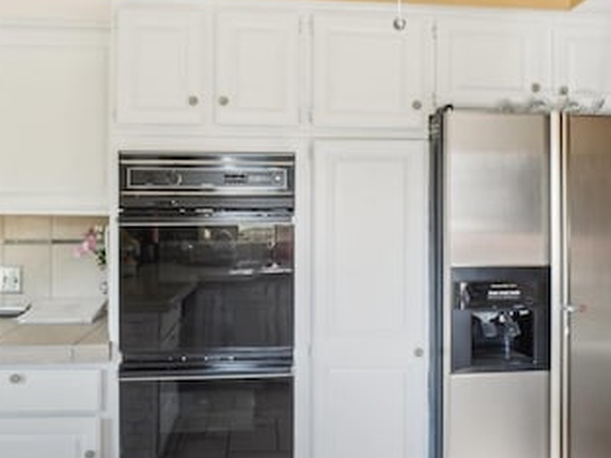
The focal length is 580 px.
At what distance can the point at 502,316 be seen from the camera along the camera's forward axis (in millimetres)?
2264

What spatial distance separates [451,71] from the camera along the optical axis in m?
2.33

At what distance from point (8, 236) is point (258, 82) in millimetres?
1413

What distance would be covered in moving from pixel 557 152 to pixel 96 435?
78.1 inches

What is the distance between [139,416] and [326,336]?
76 centimetres

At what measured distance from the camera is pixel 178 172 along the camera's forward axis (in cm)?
220

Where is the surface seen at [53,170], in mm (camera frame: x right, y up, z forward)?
(-1066, 251, 2485)

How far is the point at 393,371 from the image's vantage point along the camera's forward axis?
90.0 inches

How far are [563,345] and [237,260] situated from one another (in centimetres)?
124

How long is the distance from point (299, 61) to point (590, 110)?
1205 mm

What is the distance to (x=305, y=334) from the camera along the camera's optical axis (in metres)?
2.27

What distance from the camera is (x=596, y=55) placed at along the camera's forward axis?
240 centimetres

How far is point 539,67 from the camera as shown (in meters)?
2.38

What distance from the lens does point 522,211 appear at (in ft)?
6.99

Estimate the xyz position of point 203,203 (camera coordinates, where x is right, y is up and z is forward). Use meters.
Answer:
(-0.38, 0.10, 2.20)

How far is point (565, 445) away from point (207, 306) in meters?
1.41

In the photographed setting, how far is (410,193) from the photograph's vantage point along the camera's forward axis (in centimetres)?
228

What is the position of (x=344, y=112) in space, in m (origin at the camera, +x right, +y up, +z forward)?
(0.15, 0.46, 2.27)
